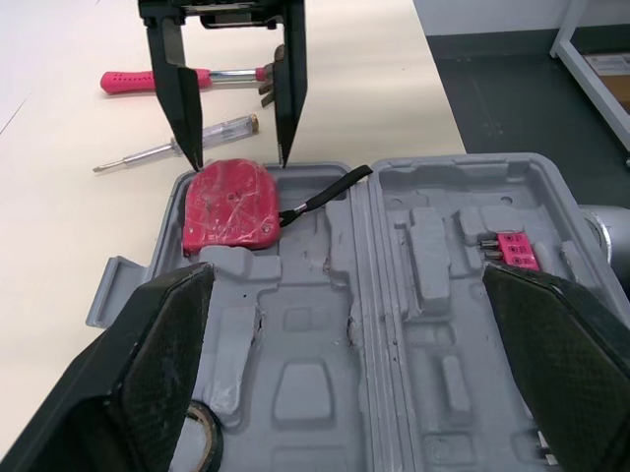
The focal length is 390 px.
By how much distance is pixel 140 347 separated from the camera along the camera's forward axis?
2.43 inches

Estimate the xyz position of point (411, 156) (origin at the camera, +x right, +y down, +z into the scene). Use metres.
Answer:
(0.070, -0.060, 0.285)

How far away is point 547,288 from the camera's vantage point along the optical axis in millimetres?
75

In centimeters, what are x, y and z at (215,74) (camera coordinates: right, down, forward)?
(-9.5, -15.3, 36.0)

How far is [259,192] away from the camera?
24.0cm

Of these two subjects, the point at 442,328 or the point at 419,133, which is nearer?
the point at 442,328

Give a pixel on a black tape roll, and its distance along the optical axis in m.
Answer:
[202, 441], 0.176 m

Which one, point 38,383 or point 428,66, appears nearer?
point 38,383

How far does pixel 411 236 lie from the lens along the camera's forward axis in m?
0.223

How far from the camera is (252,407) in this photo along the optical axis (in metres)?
0.185

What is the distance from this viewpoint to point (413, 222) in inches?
9.06

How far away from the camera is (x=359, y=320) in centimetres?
19.8

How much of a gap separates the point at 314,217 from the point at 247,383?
10.9 centimetres

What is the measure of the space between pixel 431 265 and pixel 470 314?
0.104 ft

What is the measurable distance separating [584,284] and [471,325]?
2.50 inches

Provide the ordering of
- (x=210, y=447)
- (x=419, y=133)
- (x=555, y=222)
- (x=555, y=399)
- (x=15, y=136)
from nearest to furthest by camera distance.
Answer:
1. (x=555, y=399)
2. (x=210, y=447)
3. (x=555, y=222)
4. (x=419, y=133)
5. (x=15, y=136)

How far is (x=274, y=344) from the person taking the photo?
0.668 ft

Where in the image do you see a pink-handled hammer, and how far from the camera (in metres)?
[128,82], 0.360 metres

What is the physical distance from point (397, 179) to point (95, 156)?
0.820 ft

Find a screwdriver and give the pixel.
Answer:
[171, 146]
